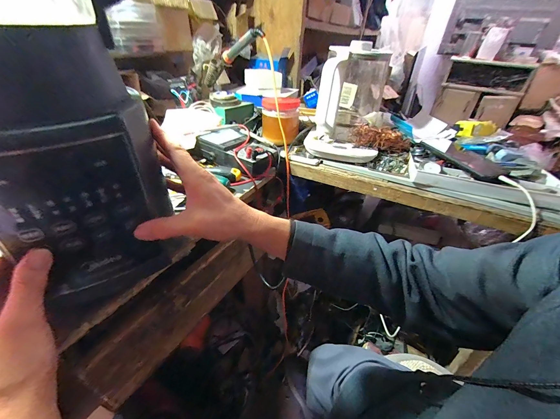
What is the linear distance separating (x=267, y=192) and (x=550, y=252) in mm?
509

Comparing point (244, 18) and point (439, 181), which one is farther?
point (244, 18)

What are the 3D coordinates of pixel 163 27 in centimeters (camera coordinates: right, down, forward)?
(-27.3, -42.8, 60.7)

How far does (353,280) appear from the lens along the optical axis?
13.31 inches

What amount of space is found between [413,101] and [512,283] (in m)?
2.341

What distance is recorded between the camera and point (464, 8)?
6.714 feet

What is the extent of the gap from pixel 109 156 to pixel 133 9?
0.487 meters

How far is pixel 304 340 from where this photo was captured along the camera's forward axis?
989 mm

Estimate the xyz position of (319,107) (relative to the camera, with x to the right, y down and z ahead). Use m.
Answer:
(0.091, -0.233, 0.588)

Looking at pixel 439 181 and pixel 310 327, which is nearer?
pixel 439 181

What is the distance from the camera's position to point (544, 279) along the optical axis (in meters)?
0.230

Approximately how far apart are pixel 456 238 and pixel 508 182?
0.363 m

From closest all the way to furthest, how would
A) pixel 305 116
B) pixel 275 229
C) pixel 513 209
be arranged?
pixel 275 229 → pixel 513 209 → pixel 305 116

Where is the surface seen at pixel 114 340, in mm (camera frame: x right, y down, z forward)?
(-219, 175, 342)

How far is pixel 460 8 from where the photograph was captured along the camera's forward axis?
2027 millimetres

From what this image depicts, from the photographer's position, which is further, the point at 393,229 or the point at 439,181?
the point at 393,229

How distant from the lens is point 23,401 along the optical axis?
18.9 centimetres

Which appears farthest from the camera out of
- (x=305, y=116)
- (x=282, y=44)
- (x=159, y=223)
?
(x=282, y=44)

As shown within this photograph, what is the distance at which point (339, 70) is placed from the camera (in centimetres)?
53.0

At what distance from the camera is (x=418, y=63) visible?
2.071 meters

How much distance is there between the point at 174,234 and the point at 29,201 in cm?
11.7

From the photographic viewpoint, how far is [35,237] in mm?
230

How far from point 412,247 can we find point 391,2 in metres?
2.036
